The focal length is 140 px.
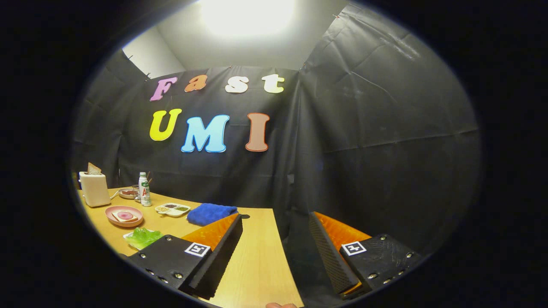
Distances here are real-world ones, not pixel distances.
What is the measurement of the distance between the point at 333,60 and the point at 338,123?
465 mm

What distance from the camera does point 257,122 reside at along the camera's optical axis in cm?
66.7

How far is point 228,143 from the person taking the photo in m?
0.642

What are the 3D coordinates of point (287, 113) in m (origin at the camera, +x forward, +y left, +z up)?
(0.693, -0.052, 0.277)

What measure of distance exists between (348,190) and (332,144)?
8.67 inches

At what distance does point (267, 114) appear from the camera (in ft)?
2.225

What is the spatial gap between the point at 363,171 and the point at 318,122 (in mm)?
322

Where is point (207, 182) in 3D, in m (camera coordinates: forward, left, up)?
(0.620, 0.342, -0.128)

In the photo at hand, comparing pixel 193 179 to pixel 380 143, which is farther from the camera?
pixel 193 179

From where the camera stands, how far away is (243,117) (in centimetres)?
65.5

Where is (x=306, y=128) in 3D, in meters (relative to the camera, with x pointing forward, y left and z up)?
(0.634, -0.133, 0.165)

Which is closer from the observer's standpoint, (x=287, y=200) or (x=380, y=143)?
(x=380, y=143)

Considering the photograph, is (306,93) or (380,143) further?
(306,93)

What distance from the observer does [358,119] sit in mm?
473

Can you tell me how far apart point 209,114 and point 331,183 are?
2.273ft

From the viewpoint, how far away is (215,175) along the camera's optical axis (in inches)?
24.65

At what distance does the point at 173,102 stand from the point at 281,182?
2.666 feet

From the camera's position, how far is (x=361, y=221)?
0.405 m

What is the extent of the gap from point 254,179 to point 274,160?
14.6 cm

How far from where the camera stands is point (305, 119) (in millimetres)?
647

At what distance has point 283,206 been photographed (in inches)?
26.26
